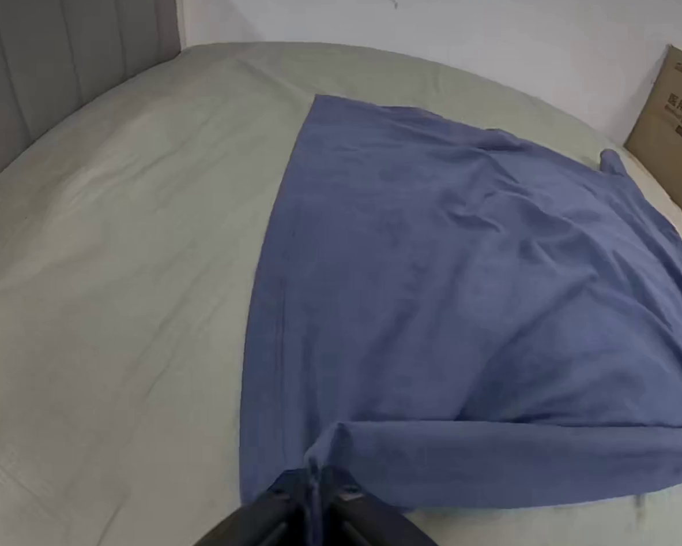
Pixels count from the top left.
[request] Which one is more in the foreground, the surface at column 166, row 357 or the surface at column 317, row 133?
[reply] It looks like the surface at column 166, row 357 is nearer.
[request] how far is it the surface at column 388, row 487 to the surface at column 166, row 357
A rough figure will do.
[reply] My estimate is 12 cm.
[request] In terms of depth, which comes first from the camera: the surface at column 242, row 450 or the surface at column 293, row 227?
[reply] That's the surface at column 242, row 450.
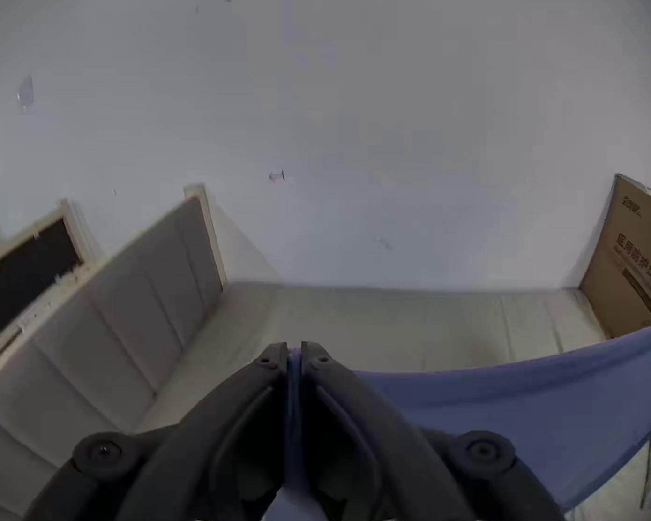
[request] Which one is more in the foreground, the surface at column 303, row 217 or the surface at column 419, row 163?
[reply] It looks like the surface at column 419, row 163 is nearer.
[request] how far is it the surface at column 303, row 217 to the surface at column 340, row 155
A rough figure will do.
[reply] My estimate is 22 cm.
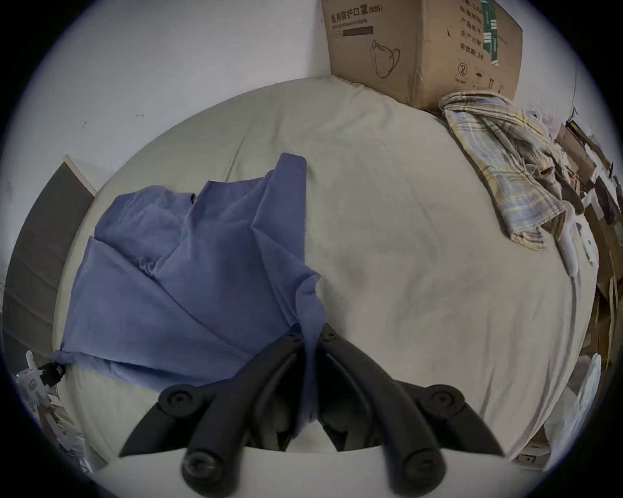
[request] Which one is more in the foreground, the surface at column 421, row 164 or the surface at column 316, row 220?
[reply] It looks like the surface at column 316, row 220 is nearer.
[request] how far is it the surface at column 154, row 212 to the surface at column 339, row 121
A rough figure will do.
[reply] My estimate is 33 cm.
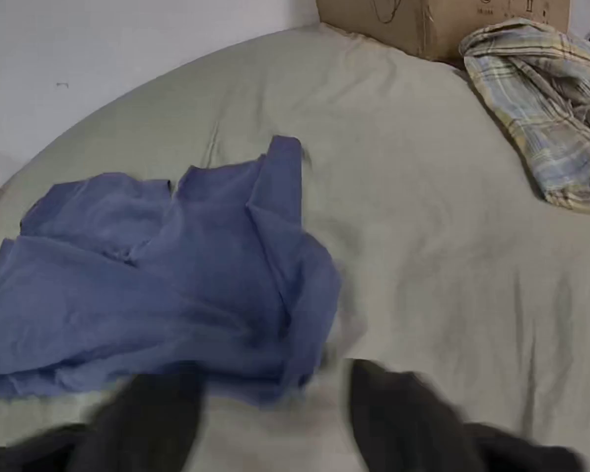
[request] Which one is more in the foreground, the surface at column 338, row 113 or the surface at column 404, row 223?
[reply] It looks like the surface at column 404, row 223 is nearer.
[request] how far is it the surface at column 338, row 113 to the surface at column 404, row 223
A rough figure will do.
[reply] My estimate is 19 cm.
